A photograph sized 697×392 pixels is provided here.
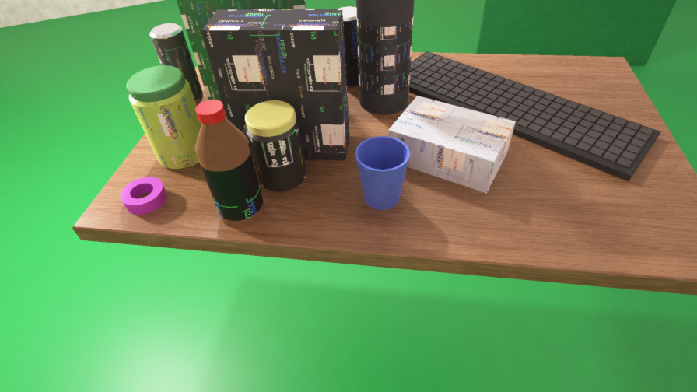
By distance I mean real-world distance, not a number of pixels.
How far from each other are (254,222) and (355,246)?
0.471ft

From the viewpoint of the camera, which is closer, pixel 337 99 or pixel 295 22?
pixel 295 22

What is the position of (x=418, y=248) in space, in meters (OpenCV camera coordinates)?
(0.089, 0.066, 0.548)

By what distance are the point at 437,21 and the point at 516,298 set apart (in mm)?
1928

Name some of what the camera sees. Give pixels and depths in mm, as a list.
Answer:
- can (176, 54): 738 mm
- keyboard (537, 114): 707 mm
- box (285, 71): 573 mm

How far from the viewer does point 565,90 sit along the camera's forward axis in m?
0.783

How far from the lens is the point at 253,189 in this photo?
0.559m

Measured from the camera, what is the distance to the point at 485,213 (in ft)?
1.915

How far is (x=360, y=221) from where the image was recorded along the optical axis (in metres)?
0.584

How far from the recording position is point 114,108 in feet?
6.979

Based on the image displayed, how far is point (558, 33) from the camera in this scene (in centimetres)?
211.6

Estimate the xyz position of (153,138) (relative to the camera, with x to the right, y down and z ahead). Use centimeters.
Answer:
(-28.4, -8.3, 63.4)

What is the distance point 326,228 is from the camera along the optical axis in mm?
579

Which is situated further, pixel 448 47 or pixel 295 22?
pixel 448 47

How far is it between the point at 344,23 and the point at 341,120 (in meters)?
0.214

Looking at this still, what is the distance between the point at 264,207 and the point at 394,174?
193mm

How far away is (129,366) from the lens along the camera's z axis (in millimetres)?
1195
